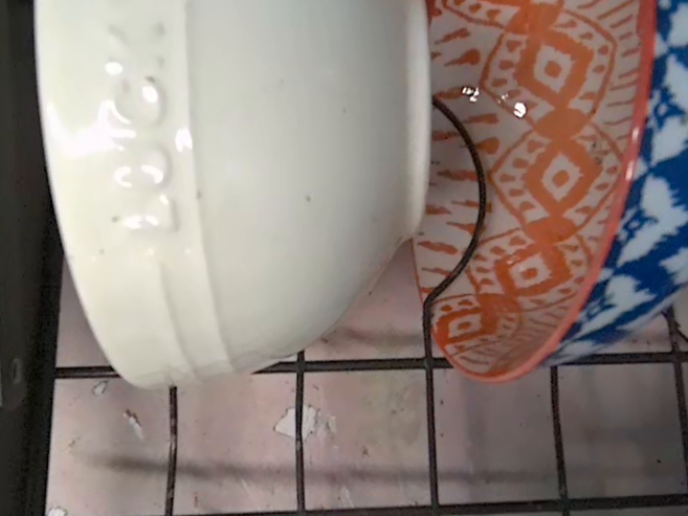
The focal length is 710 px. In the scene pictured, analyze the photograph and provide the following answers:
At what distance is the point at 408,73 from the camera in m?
0.137

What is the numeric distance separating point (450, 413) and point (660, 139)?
4.59 inches

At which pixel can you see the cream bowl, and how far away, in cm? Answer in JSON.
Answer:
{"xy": [225, 94], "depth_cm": 11.2}

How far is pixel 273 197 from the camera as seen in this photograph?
120mm

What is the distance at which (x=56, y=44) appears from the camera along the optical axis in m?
0.109

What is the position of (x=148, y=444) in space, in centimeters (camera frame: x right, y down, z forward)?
(-5.8, 5.3, 20.6)

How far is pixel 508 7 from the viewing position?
206 mm

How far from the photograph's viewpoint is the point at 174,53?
110mm

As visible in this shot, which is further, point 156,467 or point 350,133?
point 156,467

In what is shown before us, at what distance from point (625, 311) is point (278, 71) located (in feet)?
0.254

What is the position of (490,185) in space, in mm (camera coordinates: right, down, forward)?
(45, -20, 220)

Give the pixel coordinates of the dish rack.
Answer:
[21, 204]

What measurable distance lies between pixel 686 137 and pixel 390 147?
50 mm

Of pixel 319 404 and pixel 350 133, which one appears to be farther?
pixel 319 404

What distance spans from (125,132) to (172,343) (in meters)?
0.038

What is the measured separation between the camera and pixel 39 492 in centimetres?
17.4

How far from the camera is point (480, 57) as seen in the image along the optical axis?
0.704ft

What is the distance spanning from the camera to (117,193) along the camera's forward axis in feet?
0.368
